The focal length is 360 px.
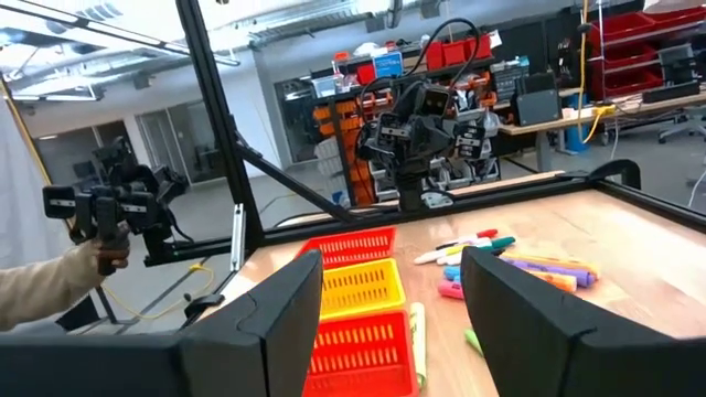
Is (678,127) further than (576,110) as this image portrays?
Yes

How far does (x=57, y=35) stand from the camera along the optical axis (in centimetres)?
388.9

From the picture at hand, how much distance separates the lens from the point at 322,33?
5058 millimetres

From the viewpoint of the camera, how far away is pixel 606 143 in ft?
13.111

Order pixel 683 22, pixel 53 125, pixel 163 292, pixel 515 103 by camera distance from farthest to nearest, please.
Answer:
pixel 53 125
pixel 683 22
pixel 163 292
pixel 515 103

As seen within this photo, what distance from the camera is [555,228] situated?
22.77 inches

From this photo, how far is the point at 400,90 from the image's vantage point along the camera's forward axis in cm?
63.1

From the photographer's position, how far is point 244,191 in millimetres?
769

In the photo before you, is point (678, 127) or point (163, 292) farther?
point (678, 127)

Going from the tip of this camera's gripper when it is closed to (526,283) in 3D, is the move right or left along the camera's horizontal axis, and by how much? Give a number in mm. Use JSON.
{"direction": "right", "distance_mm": 27}

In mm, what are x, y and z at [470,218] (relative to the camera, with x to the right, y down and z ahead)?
(224, 37, 700)

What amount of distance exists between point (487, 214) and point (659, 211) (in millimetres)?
262

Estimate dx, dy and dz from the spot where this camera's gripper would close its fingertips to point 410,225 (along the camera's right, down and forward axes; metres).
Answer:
(0.102, 0.033, 0.626)

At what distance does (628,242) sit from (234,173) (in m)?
0.697

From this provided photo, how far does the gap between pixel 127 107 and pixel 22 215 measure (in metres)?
3.424

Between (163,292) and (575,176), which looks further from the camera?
(163,292)

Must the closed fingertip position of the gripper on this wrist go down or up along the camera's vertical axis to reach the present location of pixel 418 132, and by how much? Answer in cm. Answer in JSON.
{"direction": "up", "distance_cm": 12.5}

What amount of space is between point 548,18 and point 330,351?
543.4cm

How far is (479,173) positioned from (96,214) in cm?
216.3

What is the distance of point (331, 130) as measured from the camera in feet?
9.640

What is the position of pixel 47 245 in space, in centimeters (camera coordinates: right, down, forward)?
(-183.7, 26.9, 210.7)

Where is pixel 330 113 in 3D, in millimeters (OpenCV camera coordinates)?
(-206, -700, 2866)

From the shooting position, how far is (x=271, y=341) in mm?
62

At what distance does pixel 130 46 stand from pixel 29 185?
10.656ft

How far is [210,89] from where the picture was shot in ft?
2.344

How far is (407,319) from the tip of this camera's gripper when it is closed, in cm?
24.5

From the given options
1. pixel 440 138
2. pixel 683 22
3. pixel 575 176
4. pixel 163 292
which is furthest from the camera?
pixel 683 22
